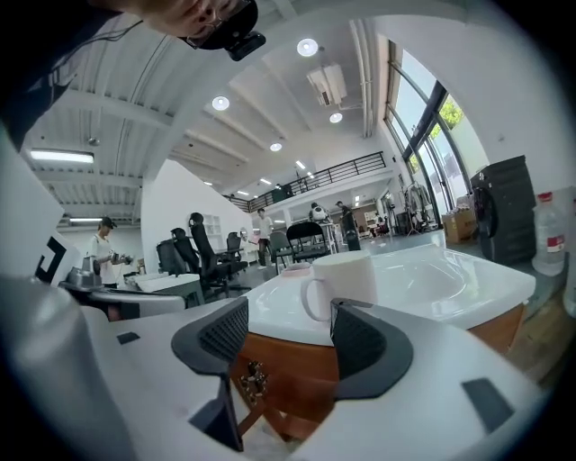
From where the picture was taken, the spot at pixel <409, 213> is about 3.2 m away.
The estimated depth of the spot at pixel <262, 306> from the camera is 0.3 m.
In this image, the depth of the spot at pixel <325, 242> is roughly 1.5 m.
As the crow flies, the spot at pixel <216, 213> to the spot at pixel <409, 213> is 5.8 m.
By my estimate, the spot at pixel <216, 213> is 4.0 m from the camera.
Seen from the camera, the spot at pixel <391, 140> lies at a depth of 3.6 m.
From the viewpoint of this photo, the spot at pixel <366, 131> is 4.5 m away.
The z-distance from the camera to the spot at pixel <197, 122> is 3.6 m.
